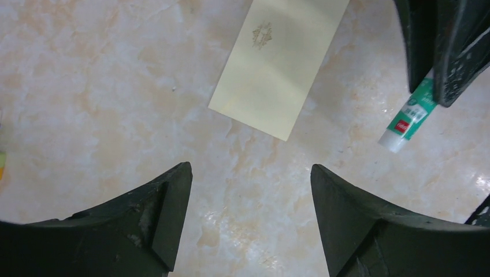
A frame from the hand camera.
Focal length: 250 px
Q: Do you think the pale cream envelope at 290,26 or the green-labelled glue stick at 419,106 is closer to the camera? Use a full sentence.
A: Between the green-labelled glue stick at 419,106 and the pale cream envelope at 290,26, the nearer to the camera turns out to be the green-labelled glue stick.
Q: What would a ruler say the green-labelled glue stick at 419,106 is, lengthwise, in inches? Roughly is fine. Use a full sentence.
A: The maximum extent of the green-labelled glue stick at 419,106 is roughly 2 inches.
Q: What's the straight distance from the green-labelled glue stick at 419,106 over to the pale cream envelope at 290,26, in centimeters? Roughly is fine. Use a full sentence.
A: The distance separating the green-labelled glue stick at 419,106 and the pale cream envelope at 290,26 is roughly 18 centimeters.
